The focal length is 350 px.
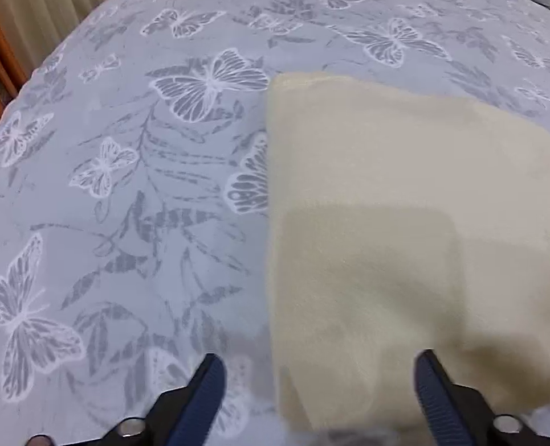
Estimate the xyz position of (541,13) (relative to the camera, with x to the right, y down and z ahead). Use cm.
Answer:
(69.7, -62.3, 63.0)

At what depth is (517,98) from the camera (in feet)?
1.189

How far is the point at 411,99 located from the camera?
258 millimetres

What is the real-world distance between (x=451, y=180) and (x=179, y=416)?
0.632 feet

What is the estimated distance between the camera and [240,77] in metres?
0.370

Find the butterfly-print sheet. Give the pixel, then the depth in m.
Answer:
(102, 212), 0.276 m

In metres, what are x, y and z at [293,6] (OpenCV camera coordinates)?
(0.018, -0.352, 0.490)

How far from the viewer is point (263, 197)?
0.277m

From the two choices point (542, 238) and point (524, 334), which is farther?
point (542, 238)

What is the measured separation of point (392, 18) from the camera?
0.472 m

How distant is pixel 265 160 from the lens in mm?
298

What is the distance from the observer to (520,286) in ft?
0.525

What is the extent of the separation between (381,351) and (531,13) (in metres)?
0.970

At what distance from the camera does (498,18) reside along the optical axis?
532 millimetres

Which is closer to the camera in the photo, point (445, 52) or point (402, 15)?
point (445, 52)

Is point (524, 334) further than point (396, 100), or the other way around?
point (396, 100)

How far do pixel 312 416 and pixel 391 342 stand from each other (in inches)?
2.00

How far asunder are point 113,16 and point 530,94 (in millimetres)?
711
